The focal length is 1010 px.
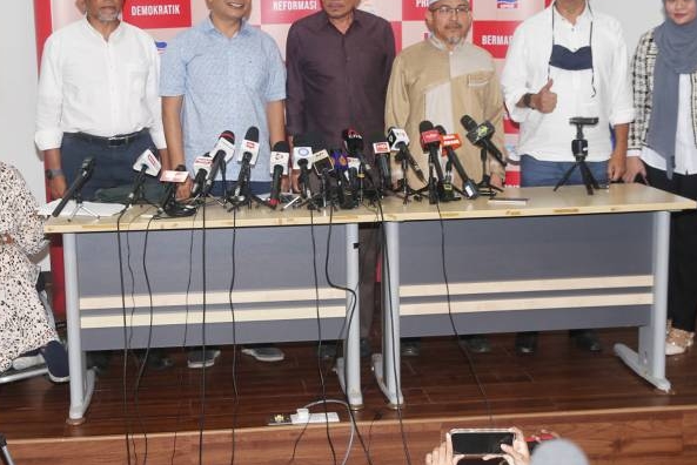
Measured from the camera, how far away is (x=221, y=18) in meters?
4.62

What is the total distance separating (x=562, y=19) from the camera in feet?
14.9

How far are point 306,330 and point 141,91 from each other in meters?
1.47

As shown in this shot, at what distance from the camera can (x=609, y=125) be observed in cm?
467

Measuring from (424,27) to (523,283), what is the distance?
2.08m

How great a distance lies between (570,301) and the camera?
434 cm

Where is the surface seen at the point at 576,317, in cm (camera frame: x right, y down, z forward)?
(97, 36, 437)

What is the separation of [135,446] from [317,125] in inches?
69.6

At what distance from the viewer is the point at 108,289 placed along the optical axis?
13.3 feet

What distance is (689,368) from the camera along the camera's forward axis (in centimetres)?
460

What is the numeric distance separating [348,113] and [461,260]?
953 millimetres

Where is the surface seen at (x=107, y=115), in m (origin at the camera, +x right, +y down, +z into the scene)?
(-1.14, -0.55, 4.70)

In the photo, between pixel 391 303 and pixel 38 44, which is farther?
pixel 38 44

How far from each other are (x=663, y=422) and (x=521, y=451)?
1.47 metres

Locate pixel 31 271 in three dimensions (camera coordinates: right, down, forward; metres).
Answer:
(-1.41, 0.18, 4.42)

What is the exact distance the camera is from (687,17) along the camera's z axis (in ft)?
14.7

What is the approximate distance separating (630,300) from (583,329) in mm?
360

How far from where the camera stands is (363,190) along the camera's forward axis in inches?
168

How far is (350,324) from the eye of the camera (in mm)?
4199

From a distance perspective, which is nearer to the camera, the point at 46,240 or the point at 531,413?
the point at 531,413

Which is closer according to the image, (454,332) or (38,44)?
(454,332)
